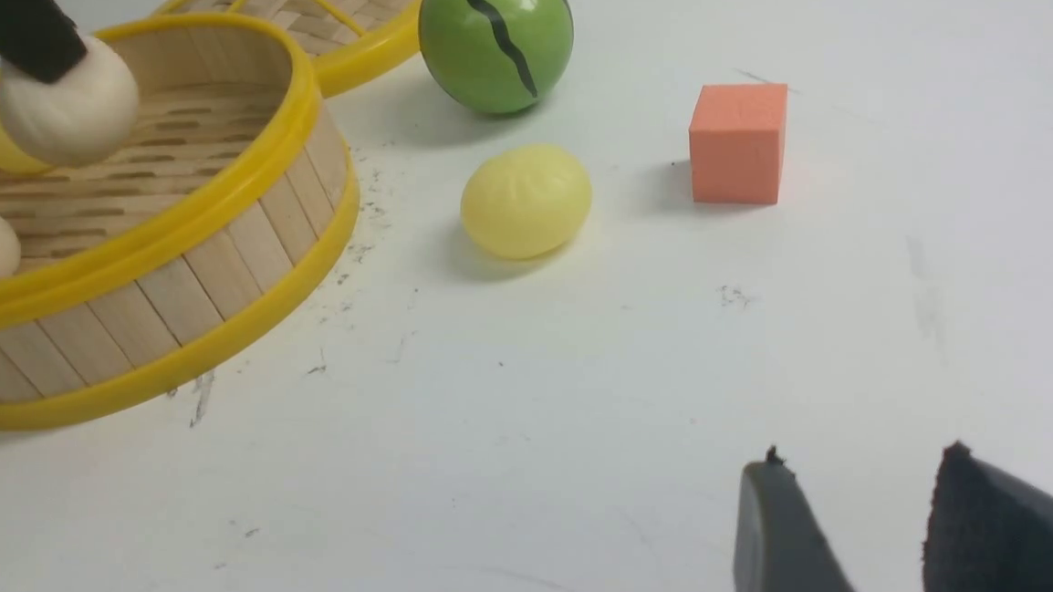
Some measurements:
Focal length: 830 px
> Is the width of the outer yellow bun seen at (527,191) shorter than 20mm? Write 1 for yes and 0 for no.
0
> Someone wants to drag the steamer basket seen at (182,236) to the outer yellow bun seen at (527,191). Do they drag it right or left in the picture?
Right.
